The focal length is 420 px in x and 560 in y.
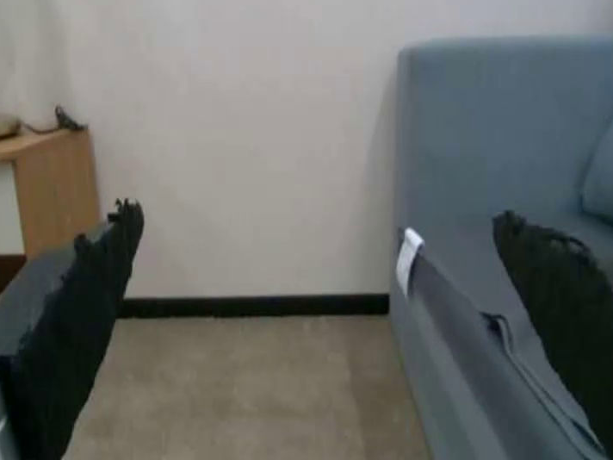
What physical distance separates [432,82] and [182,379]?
792mm

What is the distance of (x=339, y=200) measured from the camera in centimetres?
118.8

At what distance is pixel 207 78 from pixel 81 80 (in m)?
0.34

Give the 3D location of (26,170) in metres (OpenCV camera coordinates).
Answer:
(-0.577, -0.092, 0.827)

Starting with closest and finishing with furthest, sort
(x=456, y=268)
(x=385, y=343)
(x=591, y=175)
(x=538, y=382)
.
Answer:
(x=538, y=382)
(x=456, y=268)
(x=591, y=175)
(x=385, y=343)

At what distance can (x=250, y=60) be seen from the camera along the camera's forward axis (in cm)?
109.6

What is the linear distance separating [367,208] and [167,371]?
625 mm

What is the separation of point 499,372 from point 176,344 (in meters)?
0.86

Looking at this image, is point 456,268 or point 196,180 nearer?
point 456,268

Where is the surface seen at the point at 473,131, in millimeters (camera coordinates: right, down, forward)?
(381, -170, 983)

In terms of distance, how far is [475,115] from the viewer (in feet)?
3.21

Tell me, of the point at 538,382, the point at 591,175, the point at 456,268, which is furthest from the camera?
the point at 591,175

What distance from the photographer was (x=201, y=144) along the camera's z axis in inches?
44.80

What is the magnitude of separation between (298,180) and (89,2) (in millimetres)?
649

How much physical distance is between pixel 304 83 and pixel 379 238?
0.39 m

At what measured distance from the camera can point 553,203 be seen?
38.80 inches

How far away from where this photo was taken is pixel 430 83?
3.213ft

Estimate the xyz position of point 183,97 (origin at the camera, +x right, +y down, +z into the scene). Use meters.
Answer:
(-0.330, -0.267, 1.109)

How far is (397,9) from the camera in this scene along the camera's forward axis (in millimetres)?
1080

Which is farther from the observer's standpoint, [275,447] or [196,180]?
[196,180]

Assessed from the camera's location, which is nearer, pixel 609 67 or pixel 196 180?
pixel 609 67

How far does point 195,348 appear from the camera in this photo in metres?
1.12

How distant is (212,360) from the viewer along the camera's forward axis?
106.9 centimetres
